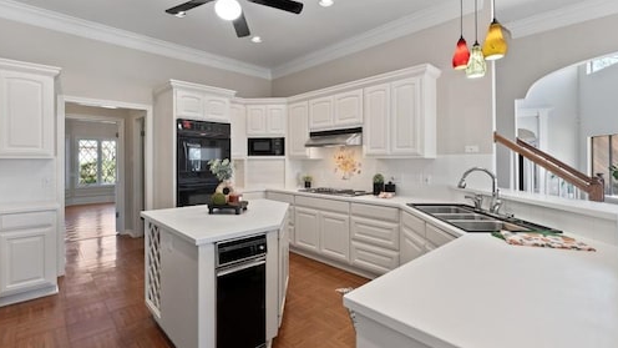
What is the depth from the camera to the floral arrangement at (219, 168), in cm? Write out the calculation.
Edges: (209, 168), (234, 168)
Real span across the view ≈ 20.5 cm
Apparent span = 234 − 209 = 25 px
Focal length ≈ 290 px
Distance = focal length × real span / apparent span = 290 × 20.5 / 25 = 237.8 cm
